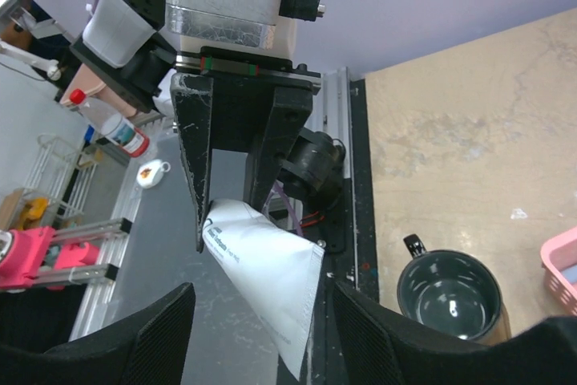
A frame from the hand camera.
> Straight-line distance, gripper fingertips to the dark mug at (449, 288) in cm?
roughly 33.7 centimetres
